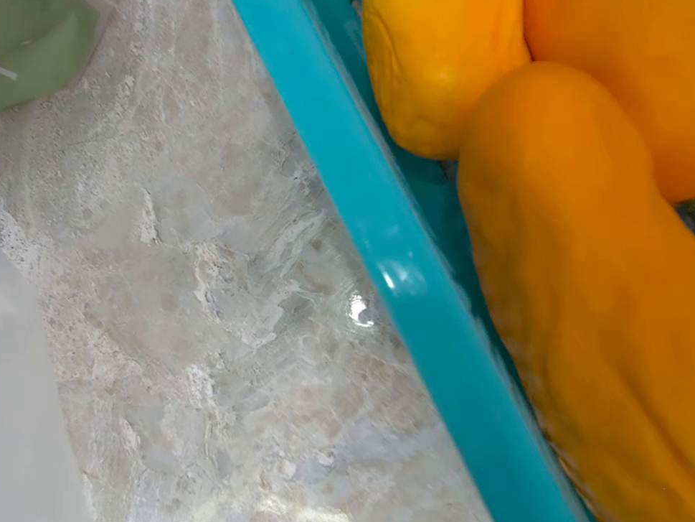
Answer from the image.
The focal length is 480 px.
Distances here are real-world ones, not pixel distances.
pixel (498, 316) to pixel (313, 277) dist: 8.2 cm
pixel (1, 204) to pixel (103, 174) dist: 5.8 cm
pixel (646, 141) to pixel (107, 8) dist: 23.0 cm
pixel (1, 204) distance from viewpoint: 22.3 cm
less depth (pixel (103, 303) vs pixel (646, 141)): pixel (646, 141)
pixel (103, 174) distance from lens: 22.2 cm
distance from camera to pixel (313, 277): 21.0 cm
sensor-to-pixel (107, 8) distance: 22.9 cm
